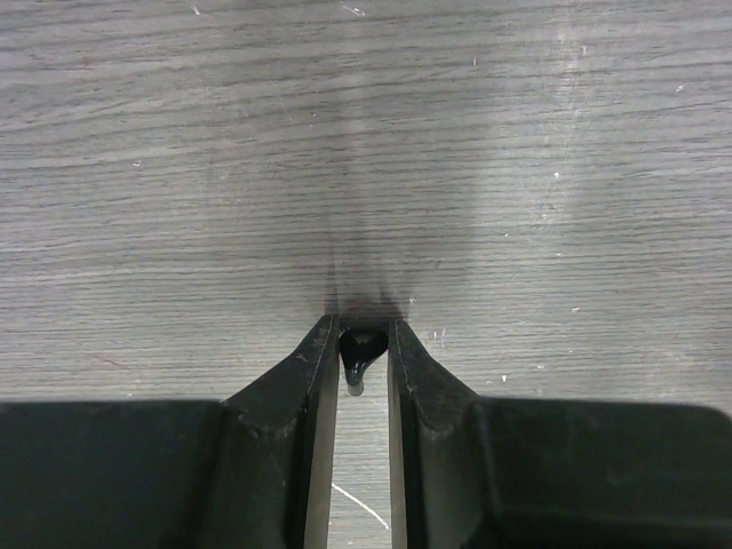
Input: the surface at [657, 73] vs the surface at [32, 216], which is further away
Output: the surface at [32, 216]
Input: the surface at [379, 374] vs the surface at [281, 386], which is further away
Output: the surface at [379, 374]
Input: the surface at [140, 394] vs the surface at [184, 450], which is further away
Output: the surface at [140, 394]
Input: i need the depth for the surface at [148, 361]
Use inches.
Output: 6.3 in
Input: In the actual world, the surface at [184, 450] is how far from the surface at [140, 394]? Use inches.
Output: 6.3 in
Input: If I drew a straight line from the surface at [148, 361] to the surface at [657, 73], how long would it be? Use inches.
Output: 6.9 in
Input: The surface at [379, 374] and the surface at [32, 216]: distance? Use inches.
Output: 4.7 in
